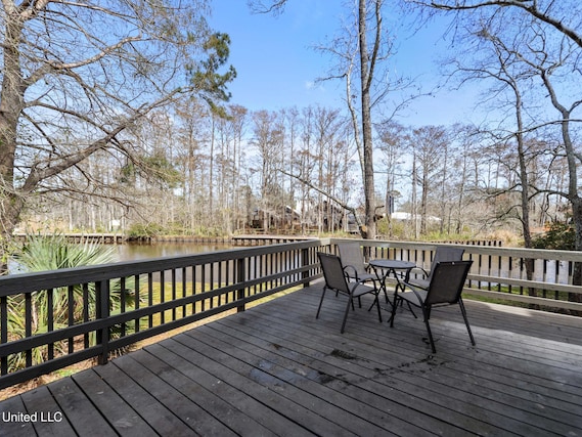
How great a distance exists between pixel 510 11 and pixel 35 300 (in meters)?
9.16

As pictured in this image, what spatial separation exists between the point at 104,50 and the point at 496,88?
9.06 metres

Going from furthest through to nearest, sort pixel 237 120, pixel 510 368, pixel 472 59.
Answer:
pixel 237 120
pixel 472 59
pixel 510 368

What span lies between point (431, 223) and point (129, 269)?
78.0 ft

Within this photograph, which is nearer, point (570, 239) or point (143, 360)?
point (143, 360)

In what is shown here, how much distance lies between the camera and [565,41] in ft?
18.9

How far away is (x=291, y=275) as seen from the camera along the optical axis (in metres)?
4.38

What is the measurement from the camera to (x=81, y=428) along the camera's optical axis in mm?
1541

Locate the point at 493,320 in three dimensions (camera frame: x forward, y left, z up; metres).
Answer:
(3.15, -2.44, -1.23)

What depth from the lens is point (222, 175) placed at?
79.7 ft

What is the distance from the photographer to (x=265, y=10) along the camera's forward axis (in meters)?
5.87

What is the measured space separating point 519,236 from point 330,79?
13.0 metres

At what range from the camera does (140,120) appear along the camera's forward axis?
503 cm

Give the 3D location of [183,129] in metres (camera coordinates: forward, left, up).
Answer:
(5.89, 2.31, 1.92)

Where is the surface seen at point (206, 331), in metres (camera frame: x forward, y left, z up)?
(2.95, 0.92, -1.22)

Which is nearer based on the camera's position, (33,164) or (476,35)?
(33,164)

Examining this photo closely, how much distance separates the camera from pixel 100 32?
13.6 feet

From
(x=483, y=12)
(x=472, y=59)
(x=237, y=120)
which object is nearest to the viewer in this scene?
(x=483, y=12)

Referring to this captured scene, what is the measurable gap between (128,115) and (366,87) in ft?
15.6

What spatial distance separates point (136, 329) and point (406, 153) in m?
21.4

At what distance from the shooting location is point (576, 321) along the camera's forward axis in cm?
304

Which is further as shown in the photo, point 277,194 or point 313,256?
point 277,194

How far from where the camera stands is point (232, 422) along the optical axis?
1.58 metres
